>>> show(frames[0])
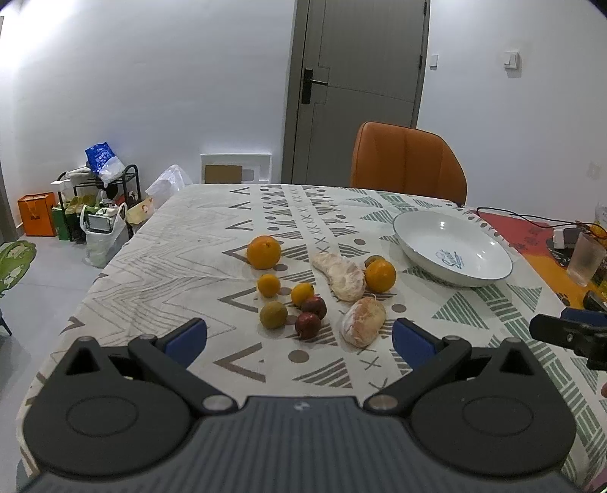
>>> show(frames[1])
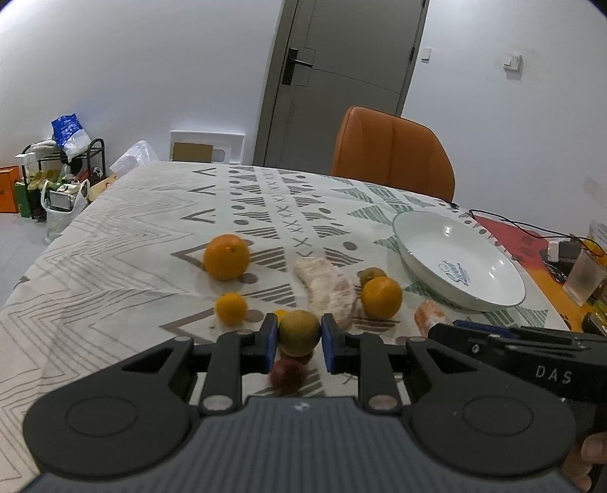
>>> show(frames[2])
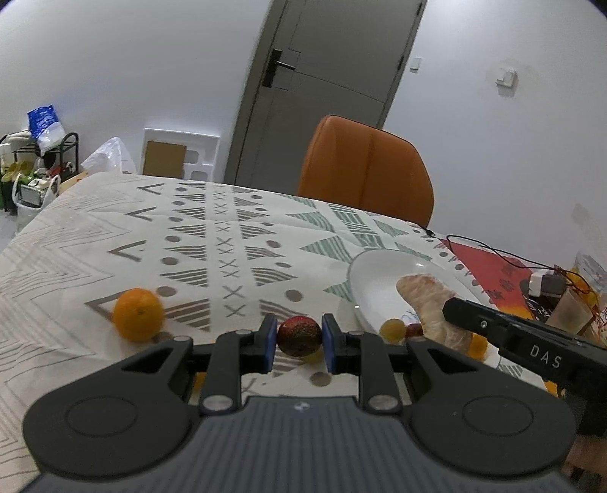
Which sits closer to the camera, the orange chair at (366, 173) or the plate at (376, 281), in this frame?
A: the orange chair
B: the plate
B
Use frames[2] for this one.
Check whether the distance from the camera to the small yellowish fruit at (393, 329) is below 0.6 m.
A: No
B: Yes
B
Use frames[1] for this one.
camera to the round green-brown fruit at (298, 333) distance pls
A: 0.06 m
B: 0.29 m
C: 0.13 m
C
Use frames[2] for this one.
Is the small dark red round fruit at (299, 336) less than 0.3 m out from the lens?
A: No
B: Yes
B
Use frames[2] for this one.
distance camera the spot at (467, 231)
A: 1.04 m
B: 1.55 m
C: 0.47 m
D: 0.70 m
A
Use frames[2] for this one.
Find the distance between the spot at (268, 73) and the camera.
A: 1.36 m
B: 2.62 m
A
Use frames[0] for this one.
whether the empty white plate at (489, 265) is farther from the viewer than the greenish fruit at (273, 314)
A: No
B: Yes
B
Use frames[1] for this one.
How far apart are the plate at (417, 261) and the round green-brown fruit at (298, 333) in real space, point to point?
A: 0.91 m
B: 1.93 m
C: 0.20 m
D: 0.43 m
C
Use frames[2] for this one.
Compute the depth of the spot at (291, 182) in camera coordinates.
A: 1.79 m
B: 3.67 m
A
